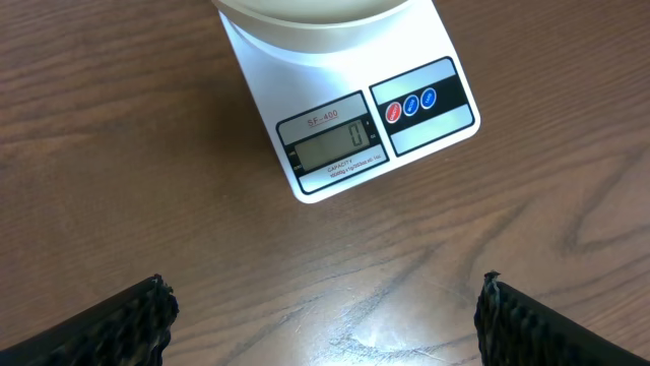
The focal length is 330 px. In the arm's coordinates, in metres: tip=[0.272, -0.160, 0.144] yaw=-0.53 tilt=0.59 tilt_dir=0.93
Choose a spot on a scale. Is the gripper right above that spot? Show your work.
Scale: at (367, 106)
Going straight down, the gripper lands at: (311, 255)
Gap right in the picture ≈ 0.039 m
Gap up in the picture ≈ 0.107 m
Picture right, in the arm's axes = (cos(yaw), sin(yaw)) = (cos(-0.53), sin(-0.53)) = (0.863, -0.506)
Picture up, in the arm's axes = (-sin(yaw), cos(yaw)) = (0.506, 0.863)
Move = gap right · picture right + gap up · picture up = 0.039 · (0.863, -0.506) + 0.107 · (0.506, 0.863) = (0.088, 0.073) m
Goal = tip + move = (0.272, -0.160) + (0.088, 0.073) = (0.360, -0.087) m
Length of the move = √(0.088² + 0.073²) = 0.114 m
Lined up (within 0.02 m)? 0.114 ≥ 0.02, so no
